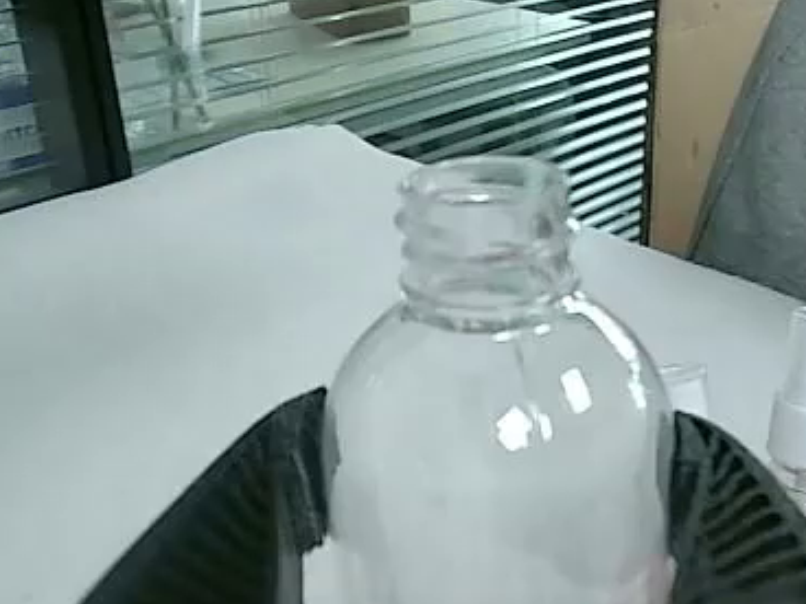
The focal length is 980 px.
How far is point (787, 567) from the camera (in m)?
0.097
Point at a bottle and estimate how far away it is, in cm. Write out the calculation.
Pixel: (500, 427)
Edge pixels: (327, 478), (664, 478)
Span in pixels = 664 - 327 = 337 px
Physical span ≈ 4.2 cm
Depth = focal length · physical span / span in pixels = 980 · 4.2 / 337 = 12.2 cm
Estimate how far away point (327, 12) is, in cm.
101.4
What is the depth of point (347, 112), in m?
1.070
